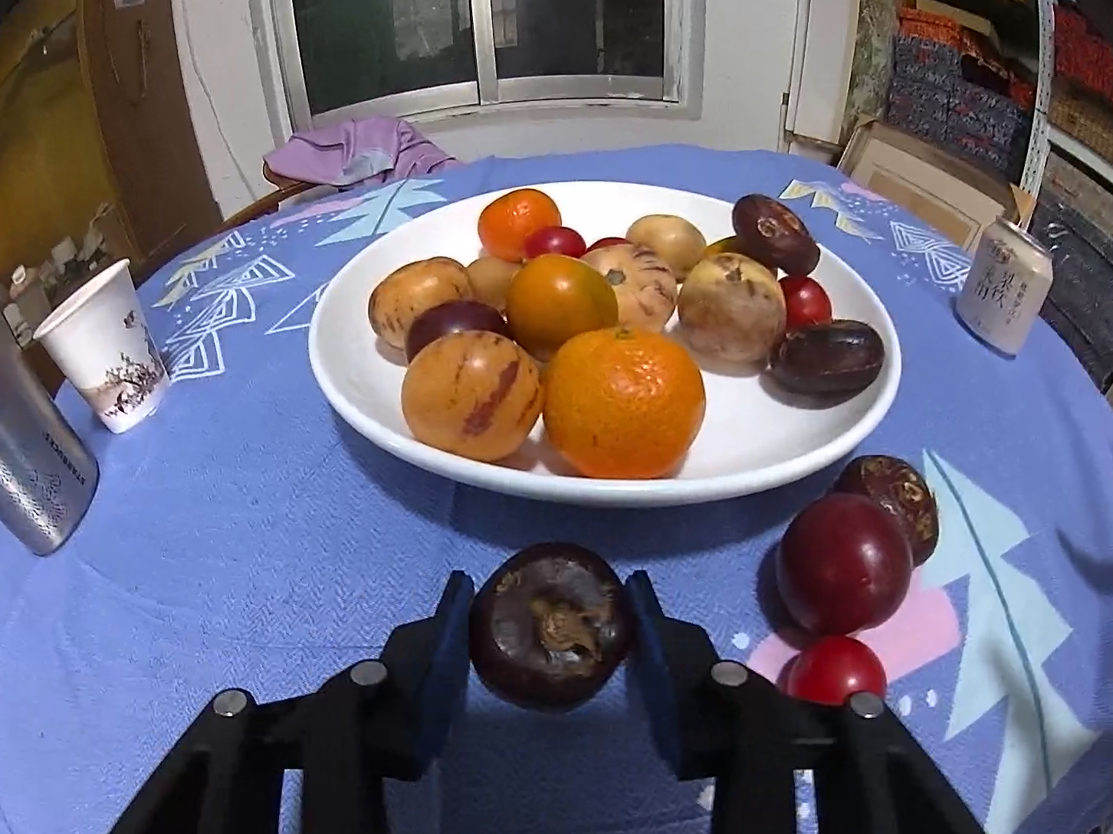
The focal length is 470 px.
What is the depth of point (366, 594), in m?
0.133
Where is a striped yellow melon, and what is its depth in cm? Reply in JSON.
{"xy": [471, 393], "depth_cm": 11.2}
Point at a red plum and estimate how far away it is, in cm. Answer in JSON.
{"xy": [845, 563], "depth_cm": 9.6}
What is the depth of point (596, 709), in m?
0.110
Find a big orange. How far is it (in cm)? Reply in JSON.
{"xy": [622, 403], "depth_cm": 11.6}
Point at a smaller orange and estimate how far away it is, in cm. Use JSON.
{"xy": [518, 223], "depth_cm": 22.2}
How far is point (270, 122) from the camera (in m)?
0.819
